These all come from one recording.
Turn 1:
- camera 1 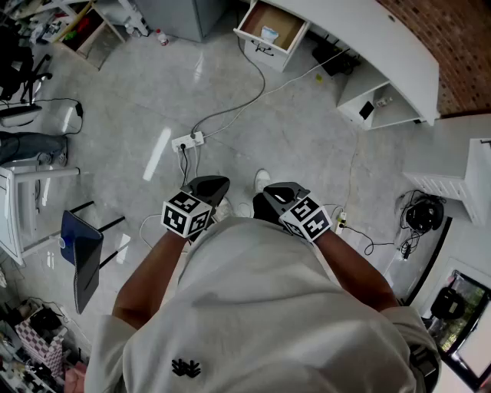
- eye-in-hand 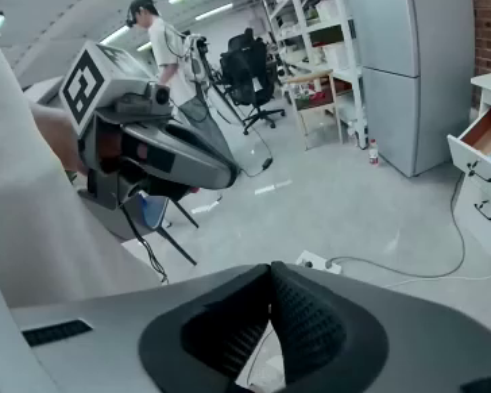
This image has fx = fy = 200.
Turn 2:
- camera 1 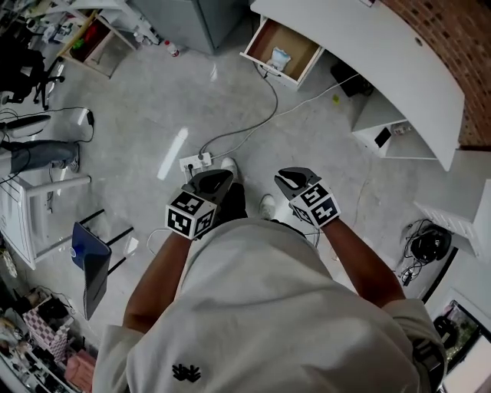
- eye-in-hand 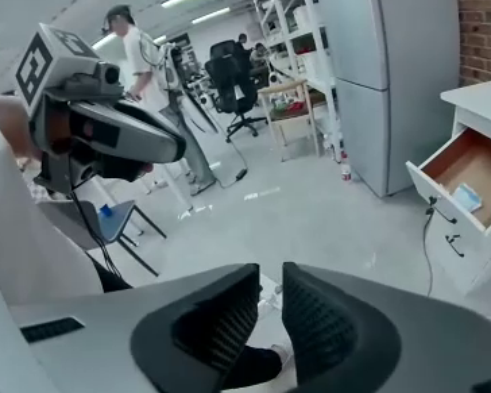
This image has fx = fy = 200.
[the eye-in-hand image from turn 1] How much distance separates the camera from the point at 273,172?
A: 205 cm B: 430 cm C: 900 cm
A
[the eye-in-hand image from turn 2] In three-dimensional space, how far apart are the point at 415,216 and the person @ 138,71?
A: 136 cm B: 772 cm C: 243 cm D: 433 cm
C
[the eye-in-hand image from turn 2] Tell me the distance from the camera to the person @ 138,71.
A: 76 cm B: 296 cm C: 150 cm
C
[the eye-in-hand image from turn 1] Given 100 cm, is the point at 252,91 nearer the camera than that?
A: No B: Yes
A
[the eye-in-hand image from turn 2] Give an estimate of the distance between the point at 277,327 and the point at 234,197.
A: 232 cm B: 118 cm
B
